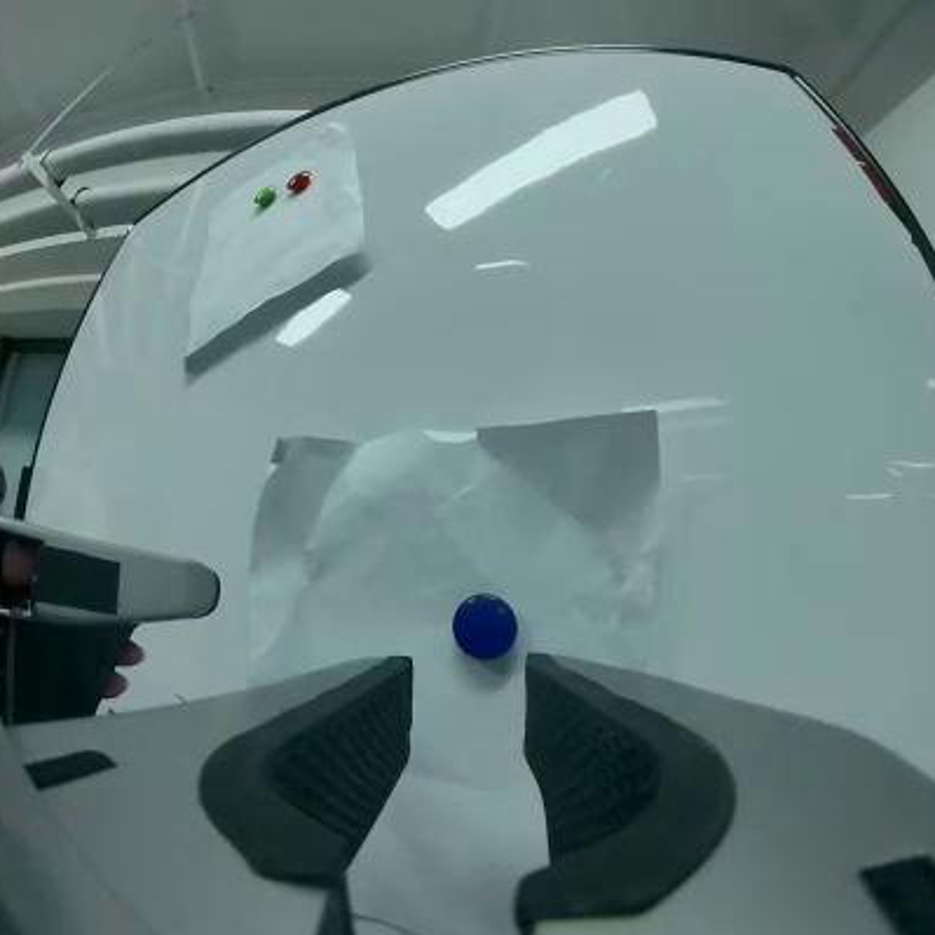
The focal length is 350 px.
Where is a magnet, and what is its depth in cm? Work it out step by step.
Position in the image: (486, 631)
Opposite edges: (453, 626), (516, 626)
Apparent size = 516 - 453 = 63 px
Real size ≈ 2.8 cm
Distance from the camera = focal length * real size / apparent size = 350 * 2.8 / 63 = 15.6 cm
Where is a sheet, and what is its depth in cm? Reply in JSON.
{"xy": [495, 495], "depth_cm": 16.8}
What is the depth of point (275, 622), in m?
0.184
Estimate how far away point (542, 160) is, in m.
0.216
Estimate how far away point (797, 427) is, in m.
0.138
